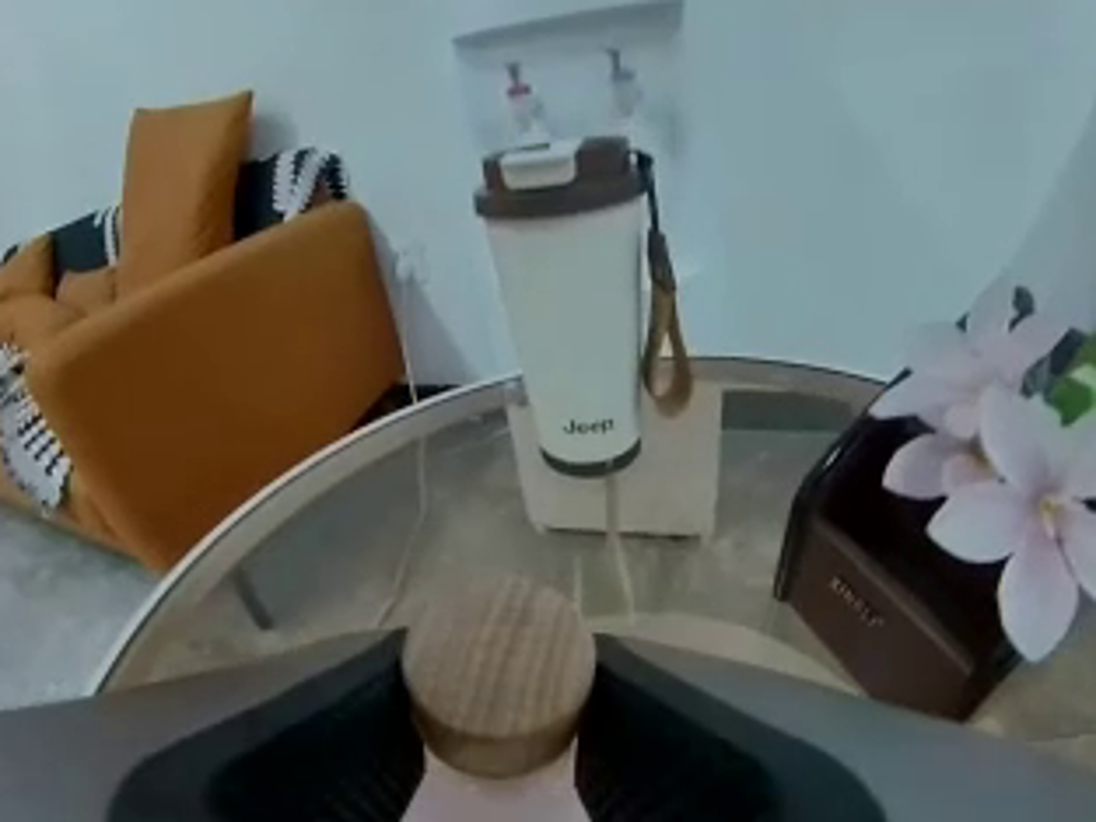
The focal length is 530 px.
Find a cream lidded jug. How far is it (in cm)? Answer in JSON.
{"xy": [569, 330], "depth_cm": 26.6}
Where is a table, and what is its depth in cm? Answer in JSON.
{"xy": [243, 554], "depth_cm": 32.8}
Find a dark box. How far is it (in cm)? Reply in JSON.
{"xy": [905, 578], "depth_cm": 15.0}
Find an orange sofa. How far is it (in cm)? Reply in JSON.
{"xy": [159, 348], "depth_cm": 61.3}
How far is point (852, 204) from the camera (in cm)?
73.6
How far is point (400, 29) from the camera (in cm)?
80.5
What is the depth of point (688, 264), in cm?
58.5
